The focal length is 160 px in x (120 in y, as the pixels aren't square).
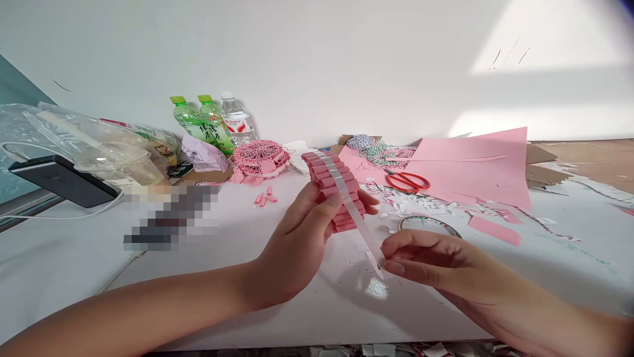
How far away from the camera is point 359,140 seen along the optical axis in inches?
18.52

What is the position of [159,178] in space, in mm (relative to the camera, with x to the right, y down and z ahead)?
(-322, -5, 334)

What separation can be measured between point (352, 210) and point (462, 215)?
27.9cm

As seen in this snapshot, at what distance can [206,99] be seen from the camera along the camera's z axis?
0.40m

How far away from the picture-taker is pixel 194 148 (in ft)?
1.20

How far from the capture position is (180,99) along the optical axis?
402 millimetres

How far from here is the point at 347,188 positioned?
0.14 meters

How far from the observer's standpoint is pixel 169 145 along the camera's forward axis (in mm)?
415

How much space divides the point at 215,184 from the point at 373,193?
369 millimetres

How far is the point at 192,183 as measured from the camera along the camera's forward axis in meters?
0.39

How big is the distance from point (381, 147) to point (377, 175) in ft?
0.54

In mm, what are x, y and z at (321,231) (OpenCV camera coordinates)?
(7, 46, 106)

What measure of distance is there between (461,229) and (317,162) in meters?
0.29

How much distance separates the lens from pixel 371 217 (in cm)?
28.2

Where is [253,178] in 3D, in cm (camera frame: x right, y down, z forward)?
(-14.0, -0.8, 38.0)

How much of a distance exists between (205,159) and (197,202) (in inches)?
5.31

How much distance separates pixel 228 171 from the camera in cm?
42.8
